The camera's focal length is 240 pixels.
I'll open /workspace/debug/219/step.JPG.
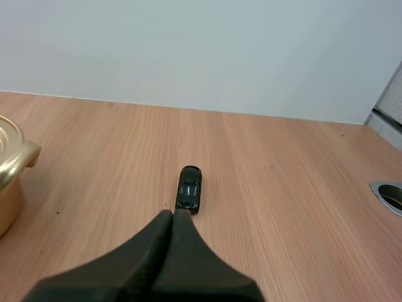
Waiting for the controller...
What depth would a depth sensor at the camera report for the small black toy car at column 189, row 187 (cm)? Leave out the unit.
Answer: 27.9
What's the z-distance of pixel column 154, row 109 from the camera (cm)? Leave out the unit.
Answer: 46.2
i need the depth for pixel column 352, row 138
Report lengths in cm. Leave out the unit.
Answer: 47.6
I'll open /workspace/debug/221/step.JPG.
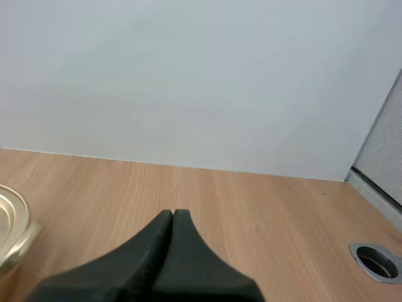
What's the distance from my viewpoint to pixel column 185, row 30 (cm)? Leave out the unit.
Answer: 39.6
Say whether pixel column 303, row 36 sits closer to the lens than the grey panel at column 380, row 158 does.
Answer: yes
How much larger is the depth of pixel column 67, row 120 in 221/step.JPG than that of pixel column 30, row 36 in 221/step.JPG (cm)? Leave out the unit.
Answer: 7.2
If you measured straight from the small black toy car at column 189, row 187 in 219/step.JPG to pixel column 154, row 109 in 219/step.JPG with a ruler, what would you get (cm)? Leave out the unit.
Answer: 23.3
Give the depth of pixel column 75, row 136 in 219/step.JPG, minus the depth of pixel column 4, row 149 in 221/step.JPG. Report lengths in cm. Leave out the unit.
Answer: -11.0
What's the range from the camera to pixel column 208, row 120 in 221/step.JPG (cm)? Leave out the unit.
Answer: 47.5
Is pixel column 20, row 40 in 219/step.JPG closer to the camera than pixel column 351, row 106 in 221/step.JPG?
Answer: yes
